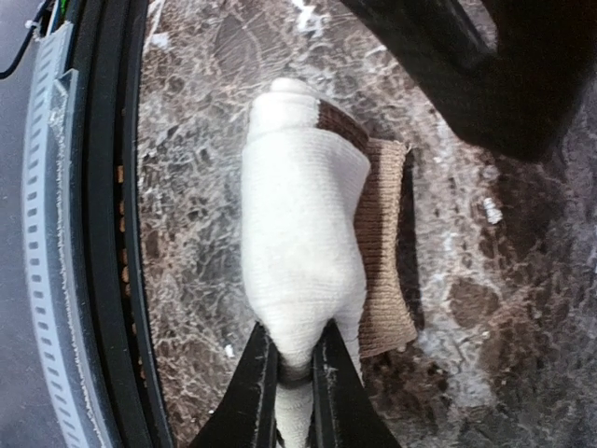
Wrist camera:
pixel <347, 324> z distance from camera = 0.08 meters
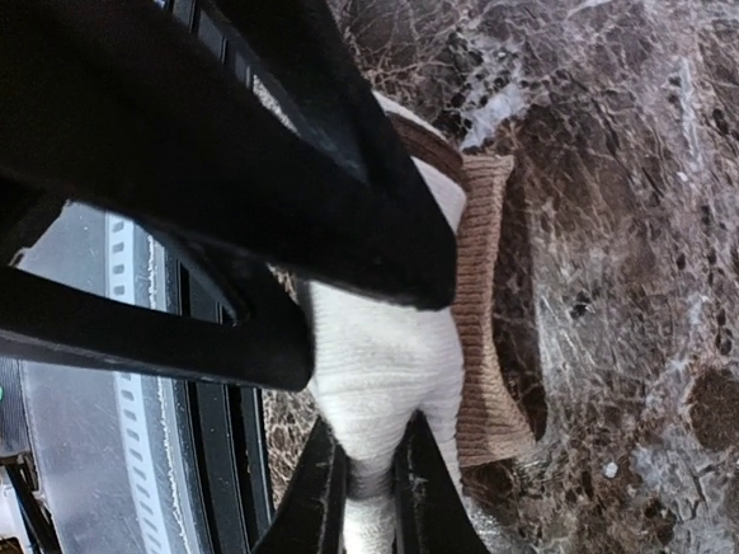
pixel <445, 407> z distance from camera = 0.08 meters
